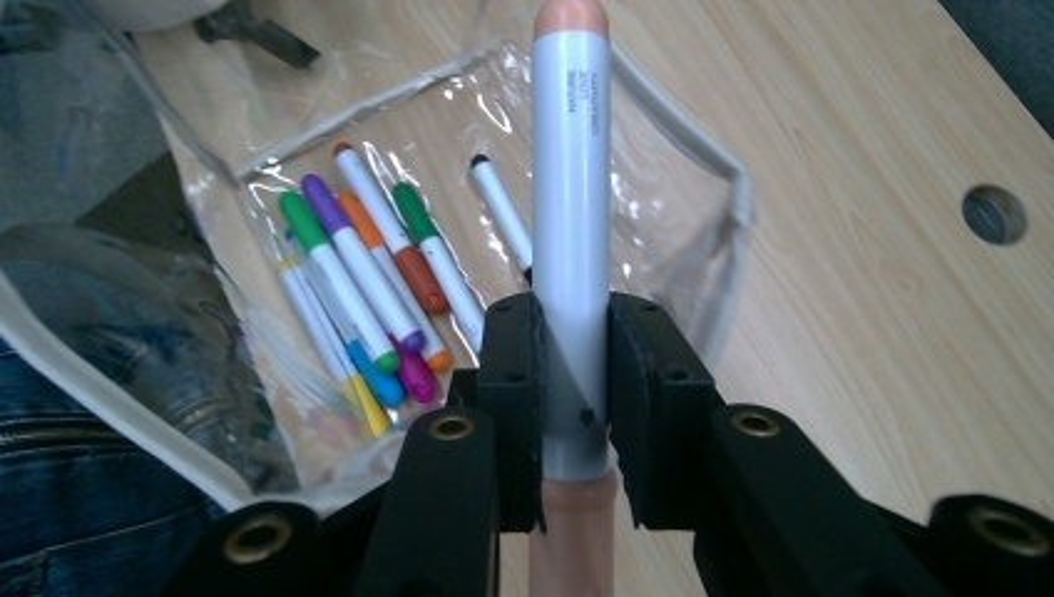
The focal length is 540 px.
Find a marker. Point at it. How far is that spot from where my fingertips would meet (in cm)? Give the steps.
Where the fingertips would meet: at (568, 329), depth ≈ 11.2 cm
Marker: at (572, 210), depth ≈ 10.5 cm
Forward = object depth - fingertip depth = 10.5 - 11.2 = -0.7 cm
Right of the fingertips ≈ 0.0 cm
Down from the fingertips ≈ -2.4 cm
Distance = sqrt(forward^2 + right^2 + down^2) = sqrt((-0.7)^2 + 0.0^2 + (-2.4)^2) = 2.5 cm
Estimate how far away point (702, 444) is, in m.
0.075
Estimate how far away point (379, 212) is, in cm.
35.1
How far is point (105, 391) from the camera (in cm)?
13.7
